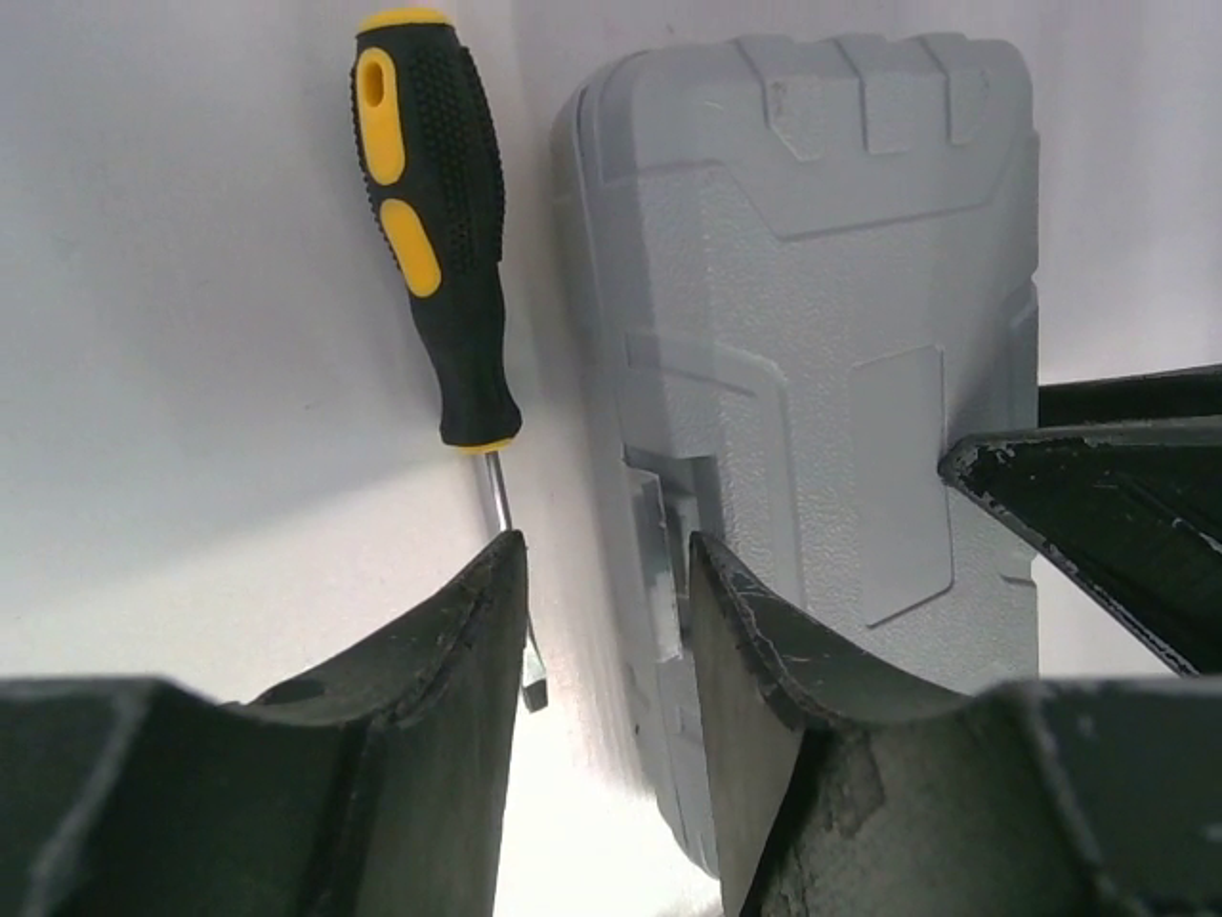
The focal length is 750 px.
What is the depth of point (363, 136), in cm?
13.5
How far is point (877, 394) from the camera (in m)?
0.17
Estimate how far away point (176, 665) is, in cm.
15.0
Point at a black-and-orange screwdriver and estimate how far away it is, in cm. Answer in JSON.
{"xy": [426, 138], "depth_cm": 13.2}
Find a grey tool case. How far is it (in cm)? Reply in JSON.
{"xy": [799, 220], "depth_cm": 15.1}
